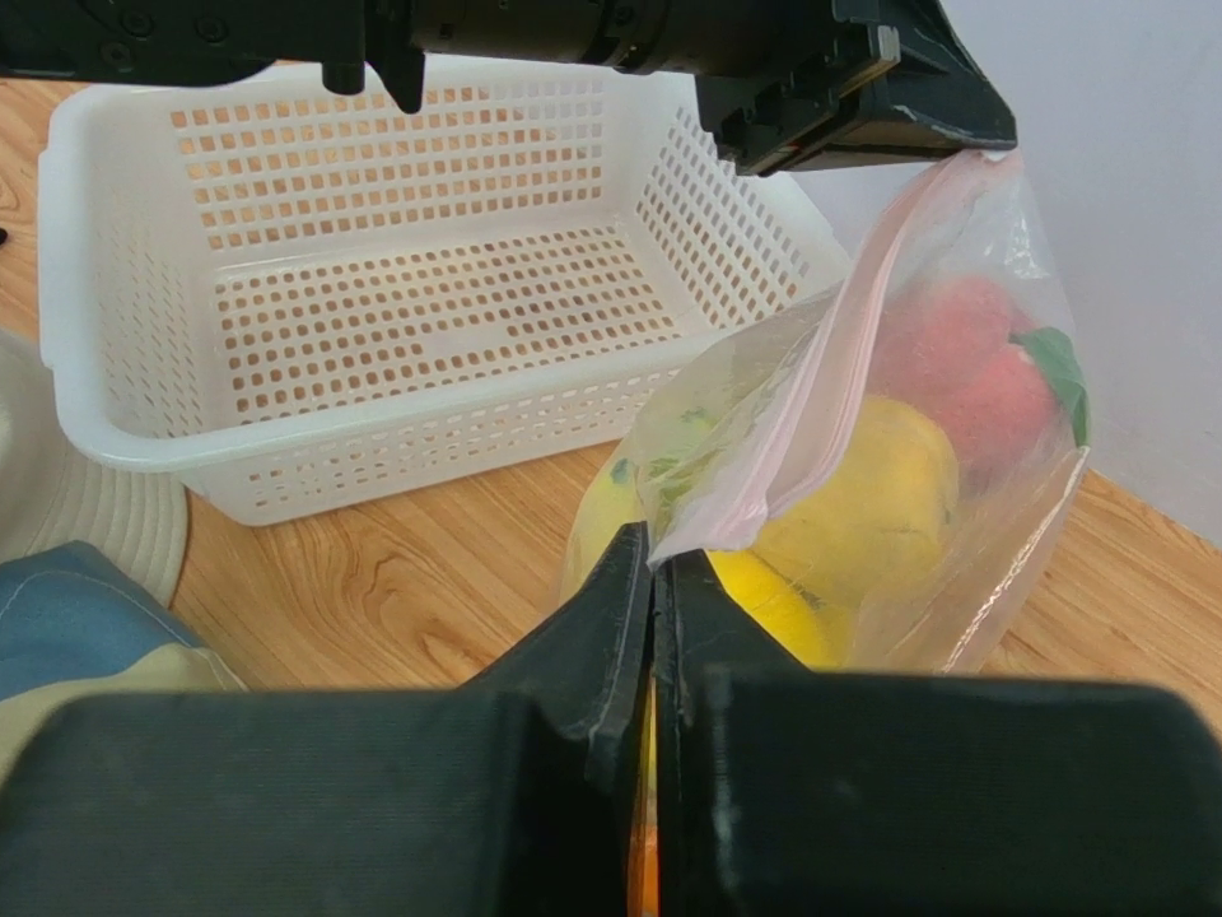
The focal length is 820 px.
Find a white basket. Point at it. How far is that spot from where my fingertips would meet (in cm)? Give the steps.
Where the fingertips would meet: pixel (645, 550), depth: about 14.9 cm
White basket: pixel (381, 288), depth: about 49.6 cm
Ahead = object depth - fingertip depth = 49.6 - 14.9 = 34.7 cm
Right of the fingertips: about -16.2 cm
Down from the fingertips: about -11.8 cm
Distance = sqrt(ahead^2 + right^2 + down^2) = sqrt(34.7^2 + (-16.2)^2 + (-11.8)^2) = 40.1 cm
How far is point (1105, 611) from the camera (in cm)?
43.0
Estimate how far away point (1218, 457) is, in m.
0.443
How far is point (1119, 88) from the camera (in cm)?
38.3
